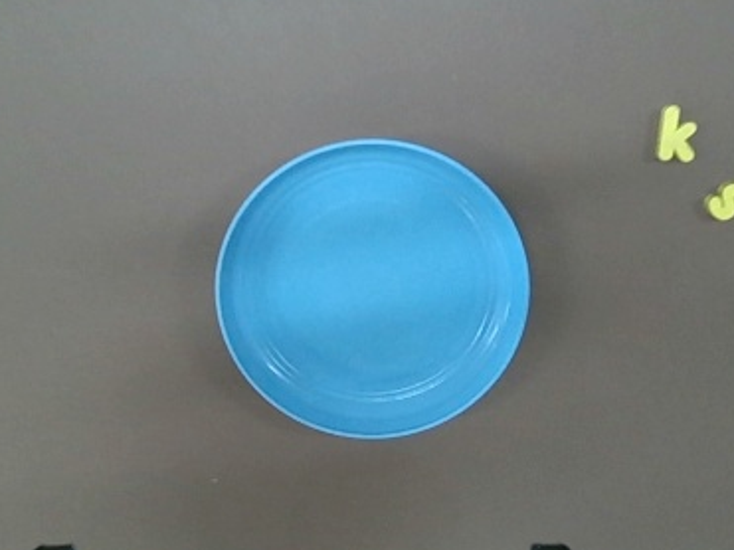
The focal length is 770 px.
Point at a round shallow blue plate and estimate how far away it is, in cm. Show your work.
Location: (372, 268)
Edges: (216, 289), (529, 289)
Span in the image = 529 − 216 = 313 px
Physical span ≈ 19.6 cm
Depth = focal length × physical span / span in the image = 770 × 19.6 / 313 = 48.2 cm
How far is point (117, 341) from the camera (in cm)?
51.9
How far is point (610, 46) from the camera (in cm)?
46.5
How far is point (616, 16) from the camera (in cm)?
46.1
